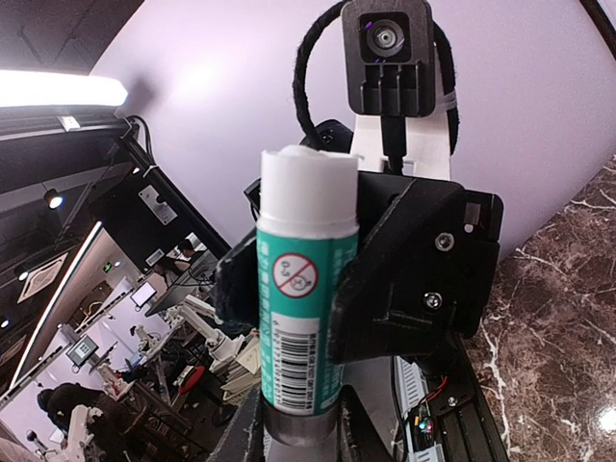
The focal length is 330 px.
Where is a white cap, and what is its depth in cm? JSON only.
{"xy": [309, 185], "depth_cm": 6.4}
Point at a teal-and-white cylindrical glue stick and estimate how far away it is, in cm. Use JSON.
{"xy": [306, 225], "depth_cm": 6.5}
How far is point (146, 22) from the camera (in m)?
0.57
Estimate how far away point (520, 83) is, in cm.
51.1
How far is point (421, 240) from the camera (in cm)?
8.9
